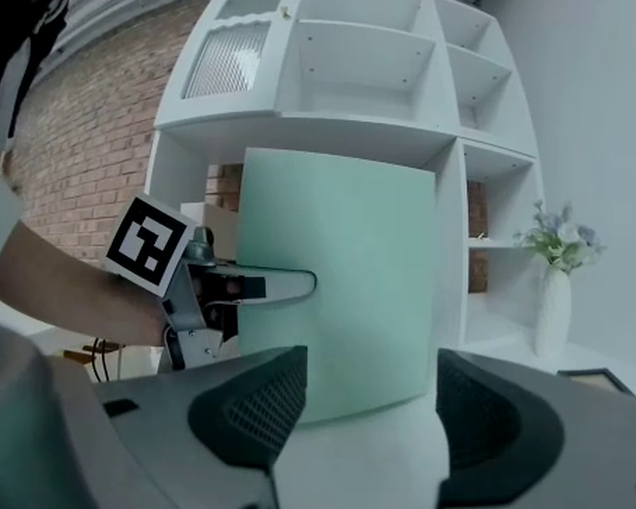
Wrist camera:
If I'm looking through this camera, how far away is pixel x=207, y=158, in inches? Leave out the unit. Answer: 23.6
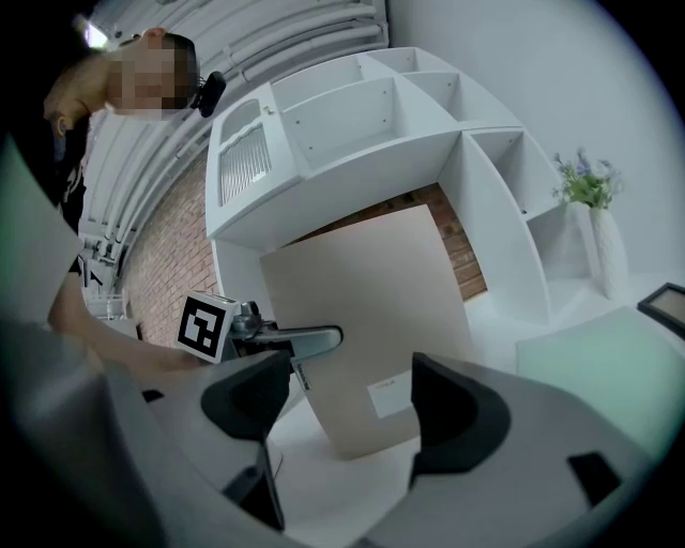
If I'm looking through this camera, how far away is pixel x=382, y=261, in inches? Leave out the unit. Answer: 7.3
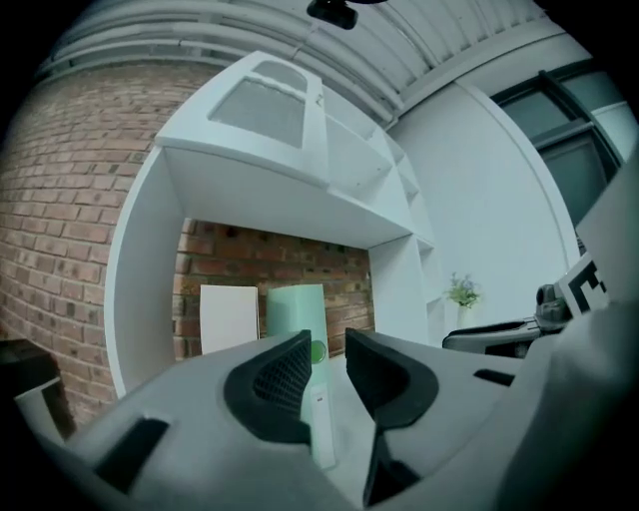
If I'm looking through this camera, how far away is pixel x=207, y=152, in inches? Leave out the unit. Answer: 6.3
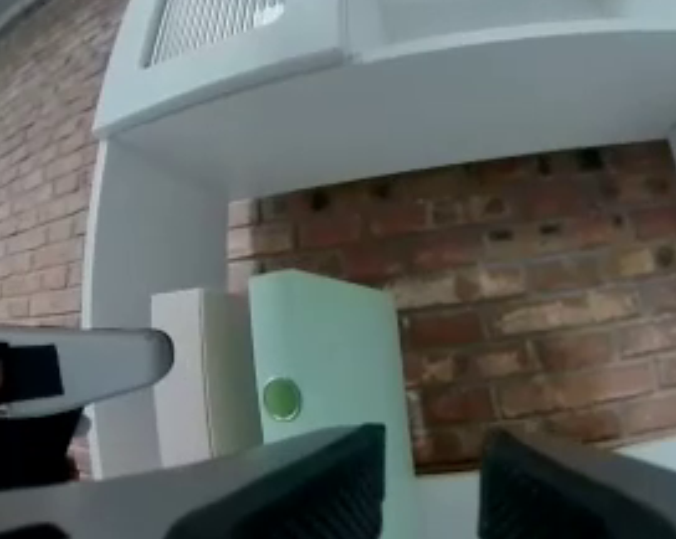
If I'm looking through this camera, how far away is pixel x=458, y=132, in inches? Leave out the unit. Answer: 16.4
